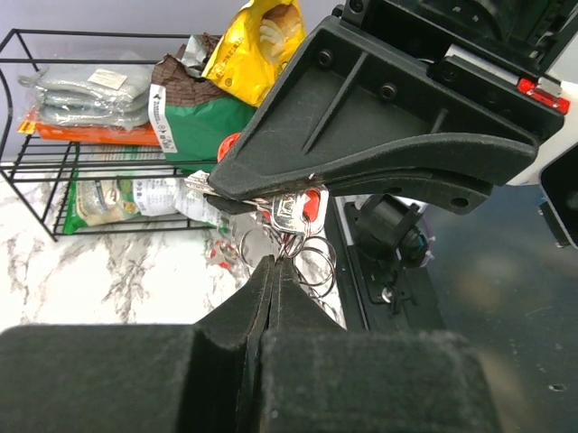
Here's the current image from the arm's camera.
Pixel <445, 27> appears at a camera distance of 14 cm.
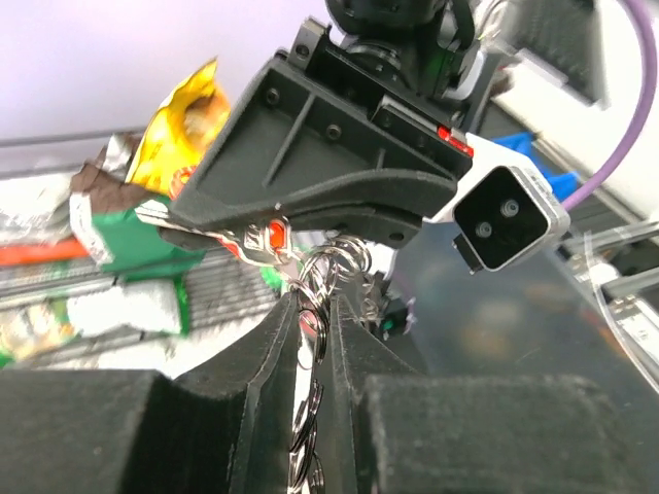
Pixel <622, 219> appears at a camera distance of 215 cm.
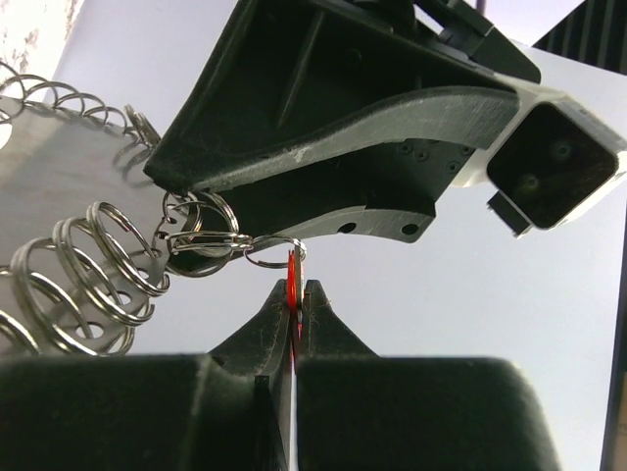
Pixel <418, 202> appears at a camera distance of 17 cm.
